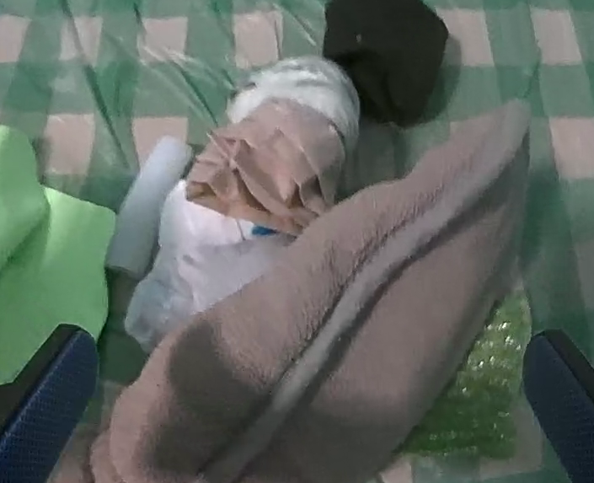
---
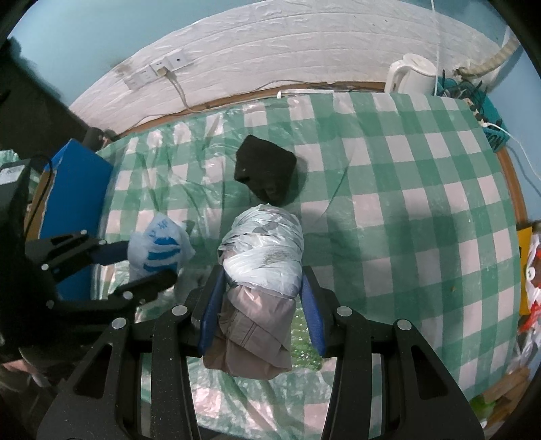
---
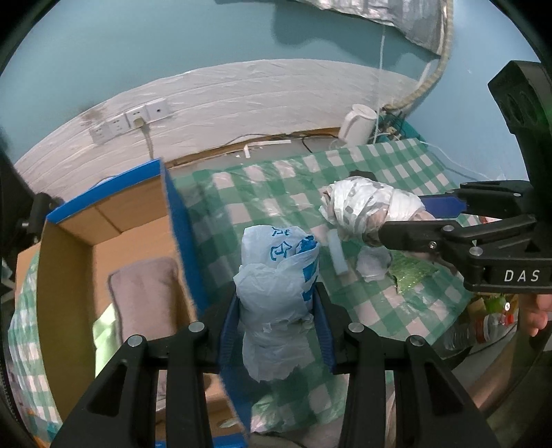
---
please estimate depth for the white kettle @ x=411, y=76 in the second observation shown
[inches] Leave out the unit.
15.1
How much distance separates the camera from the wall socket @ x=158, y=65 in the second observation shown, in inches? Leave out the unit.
23.3
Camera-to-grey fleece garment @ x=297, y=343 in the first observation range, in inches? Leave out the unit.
5.4
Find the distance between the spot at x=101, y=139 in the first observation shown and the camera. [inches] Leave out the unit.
10.2
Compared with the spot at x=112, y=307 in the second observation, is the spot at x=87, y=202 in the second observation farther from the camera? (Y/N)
Y
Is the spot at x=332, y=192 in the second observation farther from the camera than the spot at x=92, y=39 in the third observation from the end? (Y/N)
N
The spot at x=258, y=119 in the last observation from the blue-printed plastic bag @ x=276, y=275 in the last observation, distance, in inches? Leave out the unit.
34.8
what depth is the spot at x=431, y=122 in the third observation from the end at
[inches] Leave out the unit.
10.0
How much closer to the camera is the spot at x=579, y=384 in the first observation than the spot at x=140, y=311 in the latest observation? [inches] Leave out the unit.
4.7
